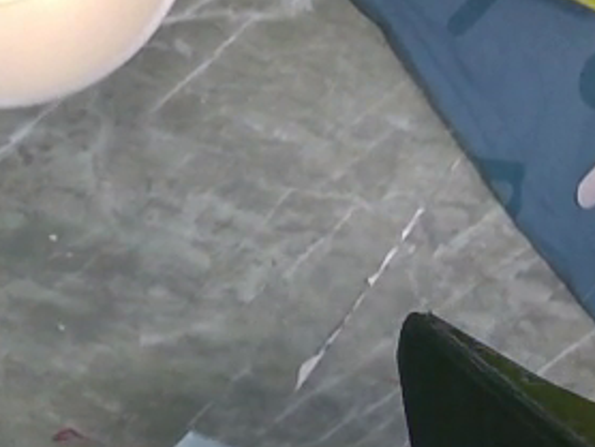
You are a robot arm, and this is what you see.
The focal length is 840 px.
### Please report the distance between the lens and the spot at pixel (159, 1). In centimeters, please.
About 18.4 cm from the camera.

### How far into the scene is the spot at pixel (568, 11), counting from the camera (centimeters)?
I'd estimate 39.9 cm.

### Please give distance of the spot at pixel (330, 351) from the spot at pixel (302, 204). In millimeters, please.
About 83 mm apart.

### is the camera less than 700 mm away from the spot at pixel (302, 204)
yes

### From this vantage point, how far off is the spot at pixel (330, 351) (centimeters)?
42.9 cm from the camera.

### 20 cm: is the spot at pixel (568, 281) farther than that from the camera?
yes

